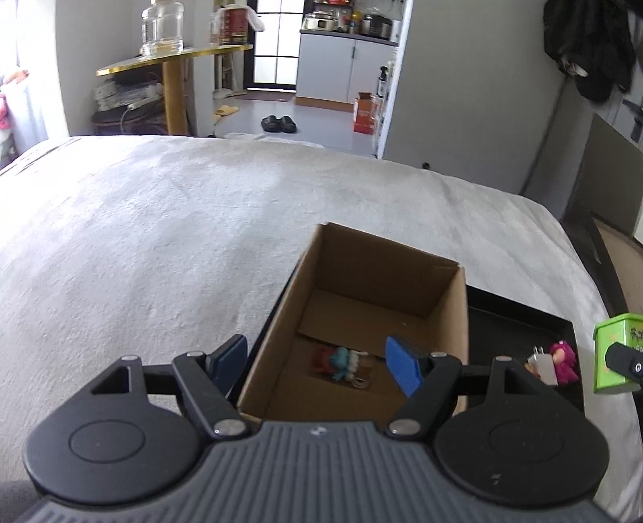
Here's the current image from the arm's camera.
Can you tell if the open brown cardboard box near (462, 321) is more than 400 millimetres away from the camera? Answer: Nope
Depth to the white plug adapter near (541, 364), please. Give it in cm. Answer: 28.6 centimetres
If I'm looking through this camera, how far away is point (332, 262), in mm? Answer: 318 millimetres
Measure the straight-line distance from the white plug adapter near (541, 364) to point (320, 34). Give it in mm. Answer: 2737 millimetres
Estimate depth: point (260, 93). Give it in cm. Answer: 274.6 centimetres
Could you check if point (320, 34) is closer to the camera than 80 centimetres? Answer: Nope
